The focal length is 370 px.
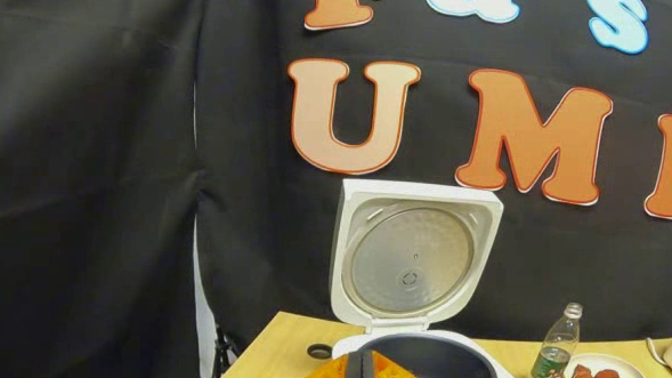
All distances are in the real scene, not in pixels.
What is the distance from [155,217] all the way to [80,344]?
39.2 centimetres

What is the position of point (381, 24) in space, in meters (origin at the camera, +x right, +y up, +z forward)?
(0.103, 0.450, 0.791)

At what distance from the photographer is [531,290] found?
2.521 ft

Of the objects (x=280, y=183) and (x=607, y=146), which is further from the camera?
(x=280, y=183)

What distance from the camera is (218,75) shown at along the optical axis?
2.957ft

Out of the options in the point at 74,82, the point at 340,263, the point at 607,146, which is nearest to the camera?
the point at 340,263

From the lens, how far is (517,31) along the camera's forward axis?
28.05 inches

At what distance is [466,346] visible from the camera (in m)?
0.459

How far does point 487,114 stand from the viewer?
2.460 ft

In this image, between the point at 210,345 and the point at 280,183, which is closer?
the point at 280,183

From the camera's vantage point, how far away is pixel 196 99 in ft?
3.021

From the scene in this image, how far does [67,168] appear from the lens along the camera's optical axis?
21.76 inches

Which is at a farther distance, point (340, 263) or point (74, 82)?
point (74, 82)

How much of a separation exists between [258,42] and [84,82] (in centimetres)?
47.8

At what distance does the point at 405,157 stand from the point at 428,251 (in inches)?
15.02

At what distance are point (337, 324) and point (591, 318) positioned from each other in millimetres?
674

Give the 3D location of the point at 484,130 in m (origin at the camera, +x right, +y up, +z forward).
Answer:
(0.328, 0.151, 0.756)

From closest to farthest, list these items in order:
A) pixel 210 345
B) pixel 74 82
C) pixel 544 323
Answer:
1. pixel 74 82
2. pixel 544 323
3. pixel 210 345

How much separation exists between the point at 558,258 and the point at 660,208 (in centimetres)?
33.5

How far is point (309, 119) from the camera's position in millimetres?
871

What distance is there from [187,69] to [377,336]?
853 mm

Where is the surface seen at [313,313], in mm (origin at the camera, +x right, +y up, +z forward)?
(-68, -397, 974)

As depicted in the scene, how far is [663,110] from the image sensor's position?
62.7cm
